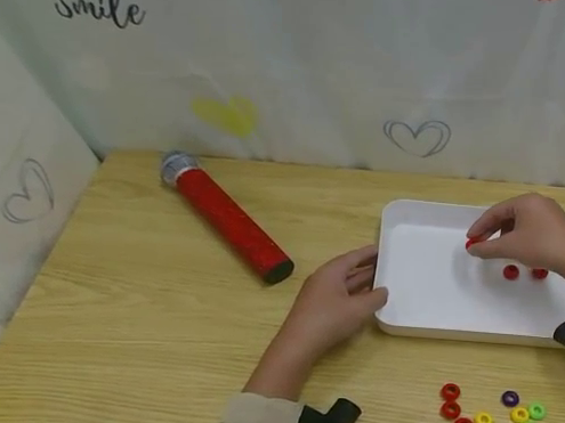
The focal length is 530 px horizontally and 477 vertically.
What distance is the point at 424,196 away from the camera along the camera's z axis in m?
0.684

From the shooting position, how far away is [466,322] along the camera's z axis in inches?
21.02

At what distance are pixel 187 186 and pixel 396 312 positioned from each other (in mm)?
295

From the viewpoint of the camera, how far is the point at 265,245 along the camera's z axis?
0.604m

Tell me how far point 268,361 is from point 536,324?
296 millimetres

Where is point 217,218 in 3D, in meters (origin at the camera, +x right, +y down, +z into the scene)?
(-0.070, 0.010, 0.644)

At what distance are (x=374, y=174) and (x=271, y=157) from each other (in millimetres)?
139

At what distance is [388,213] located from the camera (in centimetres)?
64.3

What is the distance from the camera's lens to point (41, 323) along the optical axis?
599 mm

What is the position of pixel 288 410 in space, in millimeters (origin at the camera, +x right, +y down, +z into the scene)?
(3, 183, 431)

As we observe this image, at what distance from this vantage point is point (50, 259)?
654mm

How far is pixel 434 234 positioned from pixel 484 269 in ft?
0.255

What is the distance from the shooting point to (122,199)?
2.326ft

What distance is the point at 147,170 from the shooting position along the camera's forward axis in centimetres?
74.3

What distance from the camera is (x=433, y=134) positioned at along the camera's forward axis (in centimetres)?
63.1

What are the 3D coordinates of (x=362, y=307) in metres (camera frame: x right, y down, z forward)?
(0.073, 0.100, 0.495)
